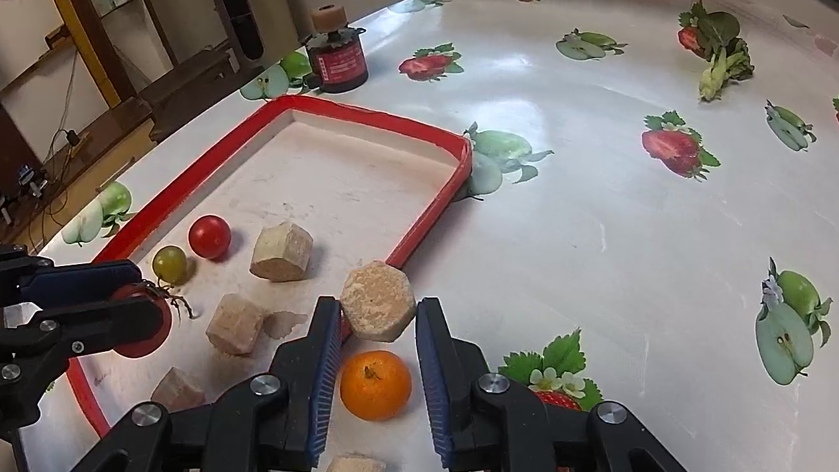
If the image were flipped so that up becomes down, which side of the beige chunk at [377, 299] would the green grape at [169, 262] be on, left or right? Left.
Suppose a cable pulls the beige chunk and the green grape at [169, 262] toward the lens at the same speed. Does the green grape at [169, 262] arrive first? No.
Sweeping your eyes across the image from right to left, which do you reach first, the beige chunk or the green grape at [169, 262]? The beige chunk.
